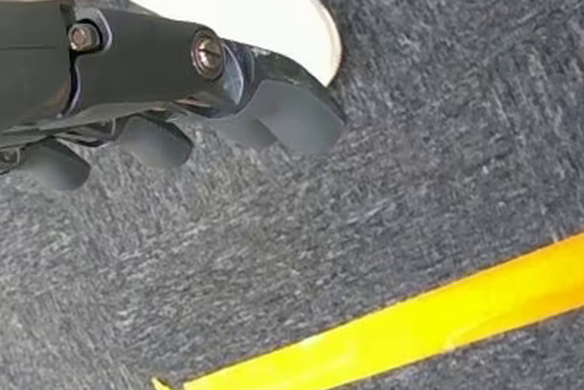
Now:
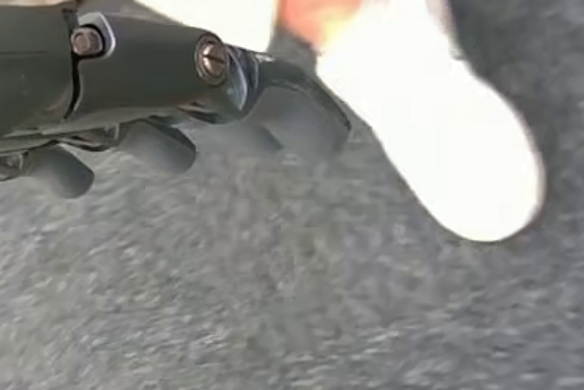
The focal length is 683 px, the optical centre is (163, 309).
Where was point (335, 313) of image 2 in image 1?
[155, 213]
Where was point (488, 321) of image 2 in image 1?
[272, 210]
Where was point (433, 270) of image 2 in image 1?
[228, 170]
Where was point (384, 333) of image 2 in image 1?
[195, 228]
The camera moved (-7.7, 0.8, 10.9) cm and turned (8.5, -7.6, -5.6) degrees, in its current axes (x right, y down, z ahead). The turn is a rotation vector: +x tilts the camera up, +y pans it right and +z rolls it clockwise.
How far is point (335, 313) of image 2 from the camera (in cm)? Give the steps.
In image 1: (155, 213)
Lens distortion: small
With the camera's turn undone = (155, 213) rotated by (-8.5, 7.6, 5.6) degrees = (250, 319)
Parallax in x = 250 - 335 = -85 px
Pixels from centre = 250 - 163 = 87 px
Depth = (focal length * move right - pixels from centre * move ahead) / parallax = (683 * (-7.7) - 87 * 10.9) / (-85) = (-5259.1 - 948.3) / (-85) = -6207.4 / (-85) = 73.0 cm
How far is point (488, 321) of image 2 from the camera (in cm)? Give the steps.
In image 1: (272, 210)
Lens distortion: small
With the camera's turn undone = (272, 210) rotated by (-8.5, 7.6, 5.6) degrees = (370, 326)
Parallax in x = 370 - 488 = -118 px
Pixels from centre = 370 - 163 = 207 px
Depth = (focal length * move right - pixels from centre * move ahead) / parallax = (683 * (-7.7) - 207 * 10.9) / (-118) = (-5259.1 - 2256.3) / (-118) = -7515.4 / (-118) = 63.7 cm
